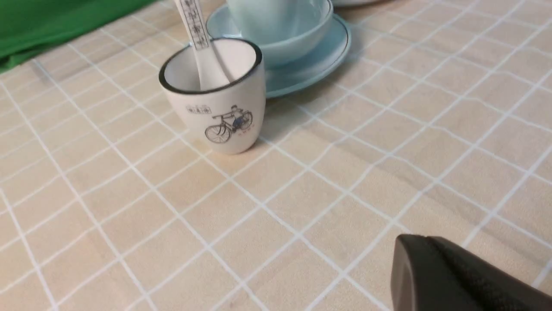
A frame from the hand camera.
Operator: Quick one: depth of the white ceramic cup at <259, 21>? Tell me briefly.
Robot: 36cm or so.
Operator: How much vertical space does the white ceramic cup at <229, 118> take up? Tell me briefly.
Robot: It stands 7cm high.
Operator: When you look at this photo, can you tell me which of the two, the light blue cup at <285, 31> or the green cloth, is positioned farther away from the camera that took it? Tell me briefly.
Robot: The green cloth is the farther one.
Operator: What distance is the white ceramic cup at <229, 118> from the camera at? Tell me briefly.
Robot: The depth is 28cm.
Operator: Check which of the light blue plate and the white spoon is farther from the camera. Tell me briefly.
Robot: The light blue plate is more distant.
